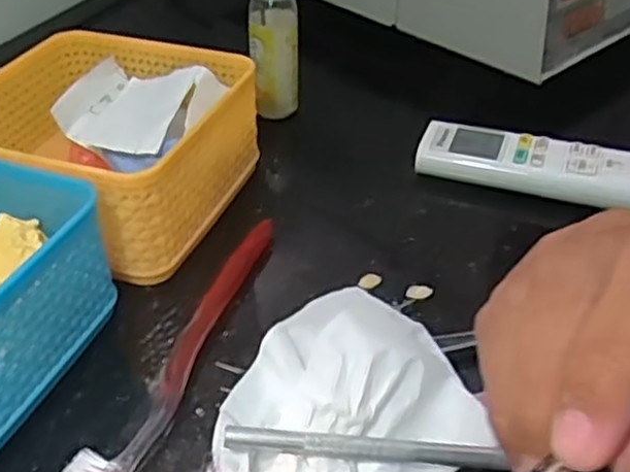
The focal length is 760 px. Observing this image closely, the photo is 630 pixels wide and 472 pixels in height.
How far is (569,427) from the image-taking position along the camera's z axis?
0.151 meters

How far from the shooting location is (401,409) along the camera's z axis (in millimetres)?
290

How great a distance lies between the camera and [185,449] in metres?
0.289

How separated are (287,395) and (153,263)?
10.4 centimetres

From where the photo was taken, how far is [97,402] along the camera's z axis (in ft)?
0.997

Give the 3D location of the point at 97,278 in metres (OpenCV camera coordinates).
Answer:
(-0.093, 0.018, 0.322)

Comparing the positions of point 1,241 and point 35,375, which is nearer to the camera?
point 35,375

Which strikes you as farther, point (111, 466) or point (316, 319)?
point (316, 319)

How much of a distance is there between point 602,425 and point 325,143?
545 millimetres

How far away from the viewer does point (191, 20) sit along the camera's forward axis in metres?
0.736

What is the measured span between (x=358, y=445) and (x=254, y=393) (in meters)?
0.045

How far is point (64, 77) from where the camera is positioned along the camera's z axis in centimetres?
45.0

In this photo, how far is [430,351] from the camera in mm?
316

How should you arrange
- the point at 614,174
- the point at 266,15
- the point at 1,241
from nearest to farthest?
the point at 1,241
the point at 614,174
the point at 266,15

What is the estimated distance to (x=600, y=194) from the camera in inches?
17.29

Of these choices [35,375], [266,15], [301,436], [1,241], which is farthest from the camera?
[266,15]

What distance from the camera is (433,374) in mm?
310

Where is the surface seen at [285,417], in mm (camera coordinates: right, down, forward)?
(-11, 67, 281)

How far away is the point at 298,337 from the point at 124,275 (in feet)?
0.331

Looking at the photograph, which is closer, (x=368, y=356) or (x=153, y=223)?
(x=368, y=356)

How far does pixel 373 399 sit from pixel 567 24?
352 millimetres

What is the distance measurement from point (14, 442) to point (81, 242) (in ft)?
0.267

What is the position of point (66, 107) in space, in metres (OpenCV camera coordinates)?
(-0.137, -0.071, 0.413)
